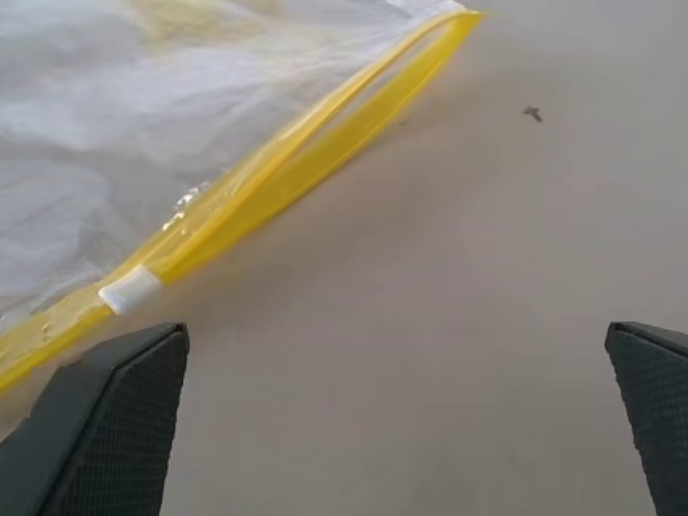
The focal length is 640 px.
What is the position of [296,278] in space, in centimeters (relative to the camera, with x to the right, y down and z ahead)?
(-1.3, 0.6, 17.6)

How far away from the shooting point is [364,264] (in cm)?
18.3

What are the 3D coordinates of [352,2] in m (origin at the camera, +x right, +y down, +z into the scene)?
(0.003, -0.095, 0.243)

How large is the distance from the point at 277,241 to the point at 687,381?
0.12m

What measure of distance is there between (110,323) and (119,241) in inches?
0.95

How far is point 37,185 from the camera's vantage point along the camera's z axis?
0.18m

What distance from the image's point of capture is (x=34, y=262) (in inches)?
6.50

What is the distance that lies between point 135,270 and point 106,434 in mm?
90

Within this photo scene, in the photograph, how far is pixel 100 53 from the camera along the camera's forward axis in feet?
0.70

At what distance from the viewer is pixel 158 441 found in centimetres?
8.7

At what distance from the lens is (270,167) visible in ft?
0.56

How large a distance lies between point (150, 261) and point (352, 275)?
0.06 metres

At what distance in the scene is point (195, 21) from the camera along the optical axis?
0.747 feet

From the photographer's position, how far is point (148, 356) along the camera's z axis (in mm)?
84

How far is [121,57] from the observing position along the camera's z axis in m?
0.21

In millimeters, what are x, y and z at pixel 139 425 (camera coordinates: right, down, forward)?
(-26, 21, 78)
